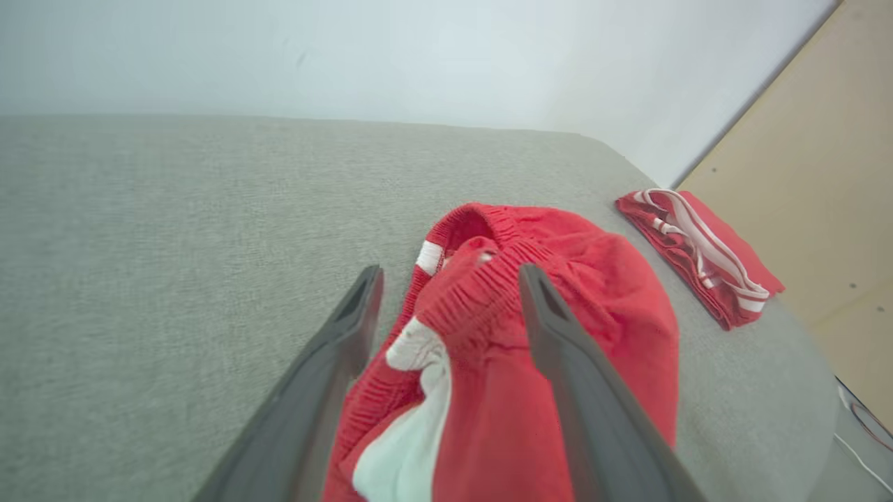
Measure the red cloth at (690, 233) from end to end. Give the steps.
Actual size ≈ 14.8 cm
Edges: (651, 189), (761, 314)
Apparent size = sqrt((761 - 651)^2 + (314 - 189)^2) = 167 px
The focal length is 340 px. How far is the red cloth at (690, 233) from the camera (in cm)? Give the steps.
Distance from the camera = focal length * actual size / apparent size = 340 * 14.8 / 167 = 30.1 cm
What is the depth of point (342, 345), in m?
0.08
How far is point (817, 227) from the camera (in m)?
0.71
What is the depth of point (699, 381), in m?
0.26
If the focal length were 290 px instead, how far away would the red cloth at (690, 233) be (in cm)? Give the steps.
Distance from the camera = focal length * actual size / apparent size = 290 * 14.8 / 167 = 25.7 cm
